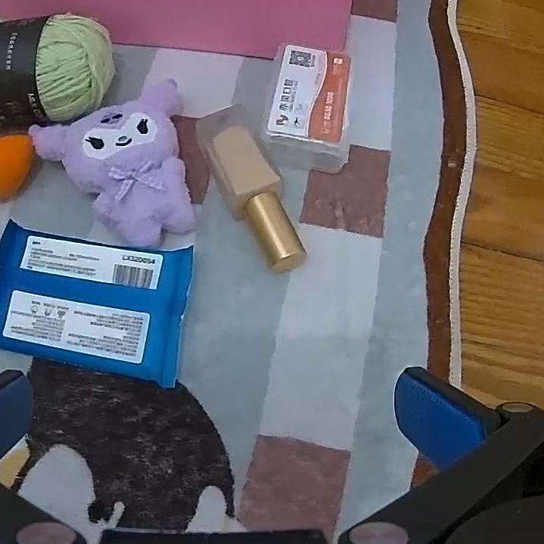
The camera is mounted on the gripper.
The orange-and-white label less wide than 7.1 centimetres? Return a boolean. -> True
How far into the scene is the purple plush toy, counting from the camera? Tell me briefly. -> The camera sees the purple plush toy at a depth of 34.2 centimetres.
